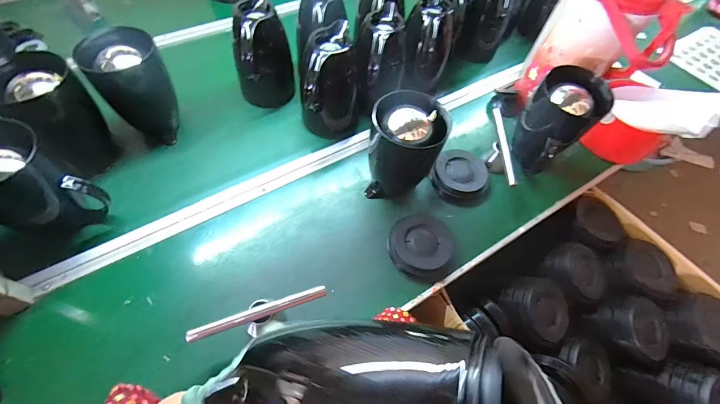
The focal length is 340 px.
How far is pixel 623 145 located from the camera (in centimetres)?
83.0

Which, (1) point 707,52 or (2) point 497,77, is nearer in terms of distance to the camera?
(2) point 497,77

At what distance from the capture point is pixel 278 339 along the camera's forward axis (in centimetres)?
32.2

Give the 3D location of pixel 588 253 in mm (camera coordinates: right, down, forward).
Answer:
(480, 108, 717)

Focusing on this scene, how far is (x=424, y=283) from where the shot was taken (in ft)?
1.976

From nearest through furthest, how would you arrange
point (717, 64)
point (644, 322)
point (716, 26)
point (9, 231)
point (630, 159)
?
point (9, 231), point (644, 322), point (630, 159), point (717, 64), point (716, 26)

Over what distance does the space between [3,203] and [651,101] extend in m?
1.307

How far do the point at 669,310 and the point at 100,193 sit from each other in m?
1.098

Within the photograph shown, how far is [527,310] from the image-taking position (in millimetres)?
643

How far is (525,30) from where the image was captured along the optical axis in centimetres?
108.2

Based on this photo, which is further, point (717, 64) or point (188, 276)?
point (717, 64)

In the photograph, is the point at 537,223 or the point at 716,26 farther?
the point at 716,26

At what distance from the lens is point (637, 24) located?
0.648 metres

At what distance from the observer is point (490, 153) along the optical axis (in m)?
0.746

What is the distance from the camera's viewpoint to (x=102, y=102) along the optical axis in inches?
25.18

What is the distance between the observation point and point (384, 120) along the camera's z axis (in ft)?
1.895

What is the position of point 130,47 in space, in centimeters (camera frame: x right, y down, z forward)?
(-44.2, -29.8, 64.9)

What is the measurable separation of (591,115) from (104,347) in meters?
0.925

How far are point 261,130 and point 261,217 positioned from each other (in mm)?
240

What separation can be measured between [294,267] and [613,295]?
2.084 ft

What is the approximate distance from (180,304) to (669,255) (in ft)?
3.225

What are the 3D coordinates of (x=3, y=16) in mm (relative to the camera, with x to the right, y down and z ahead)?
(-848, -442, 799)

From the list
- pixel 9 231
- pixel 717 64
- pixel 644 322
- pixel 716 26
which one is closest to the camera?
pixel 9 231
